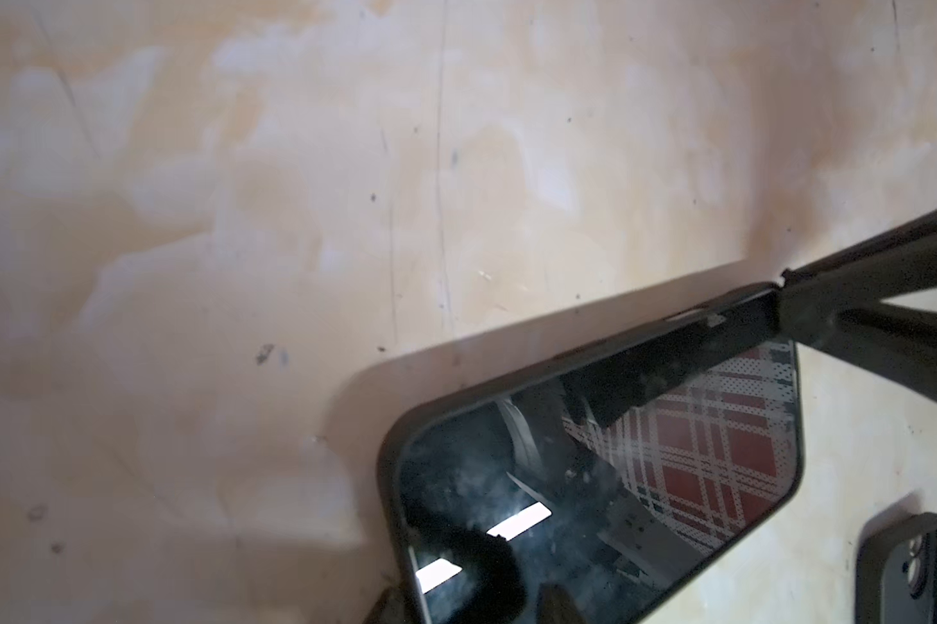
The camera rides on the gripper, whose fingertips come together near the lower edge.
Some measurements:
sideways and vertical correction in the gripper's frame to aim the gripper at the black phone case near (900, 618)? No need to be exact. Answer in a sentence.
Go 213 mm to the right and 113 mm down.
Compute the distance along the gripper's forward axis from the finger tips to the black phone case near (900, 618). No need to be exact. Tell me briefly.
Around 74 mm forward.
